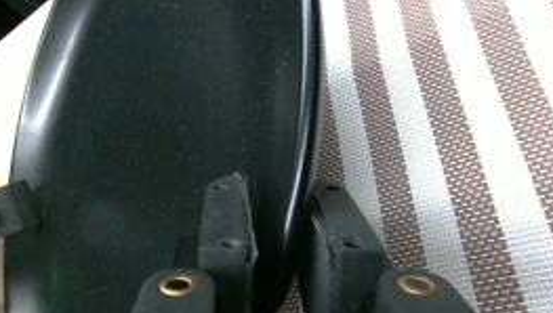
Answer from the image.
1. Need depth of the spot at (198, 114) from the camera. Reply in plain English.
The spot at (198, 114) sits 6.5in from the camera.
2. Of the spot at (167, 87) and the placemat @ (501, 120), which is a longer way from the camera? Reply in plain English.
Comparing the placemat @ (501, 120) and the spot at (167, 87), the more distant object is the spot at (167, 87).
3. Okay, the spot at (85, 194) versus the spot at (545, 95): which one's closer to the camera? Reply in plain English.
Weighing the spot at (85, 194) against the spot at (545, 95) for camera distance, the nearer is the spot at (545, 95).
